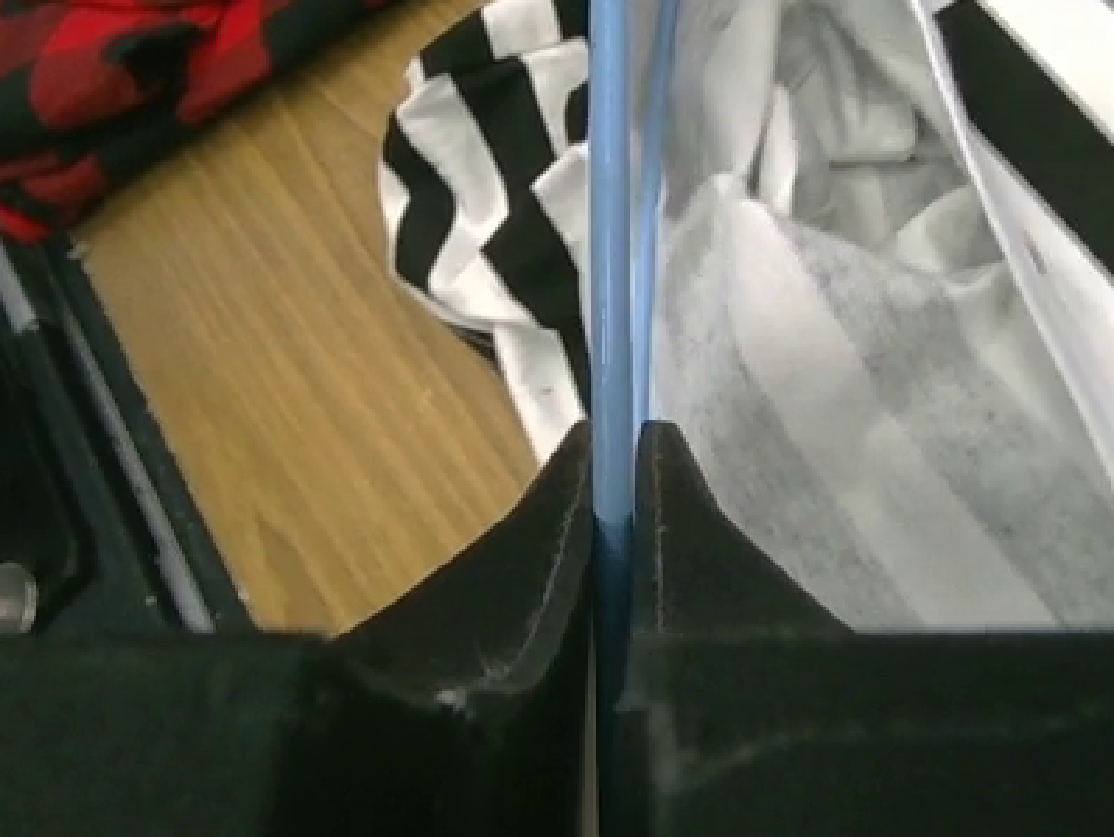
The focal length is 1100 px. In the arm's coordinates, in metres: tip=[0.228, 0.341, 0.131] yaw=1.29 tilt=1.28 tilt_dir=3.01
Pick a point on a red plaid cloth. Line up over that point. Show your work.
Red plaid cloth: pixel (99, 46)
Where the gripper would land: (782, 519)
Error right in the image: about -0.239 m
Error up in the image: about 0.182 m
Image right, in the arm's axes = (cos(yaw), sin(yaw)) = (cos(1.29), sin(1.29)) = (0.277, 0.961)
Image up, in the arm's axes = (-sin(yaw), cos(yaw)) = (-0.961, 0.277)
Move = error right * image right + error up * image up = -0.239 * (0.277, 0.961) + 0.182 * (-0.961, 0.277) = (-0.241, -0.179) m
Goal = tip + move = (0.228, 0.341) + (-0.241, -0.179) = (-0.013, 0.162) m
Distance to move = sqrt((-0.241)^2 + (-0.179)^2) = 0.300 m
Lined up to begin with (within 0.02 m)? 0.300 >= 0.02, so no
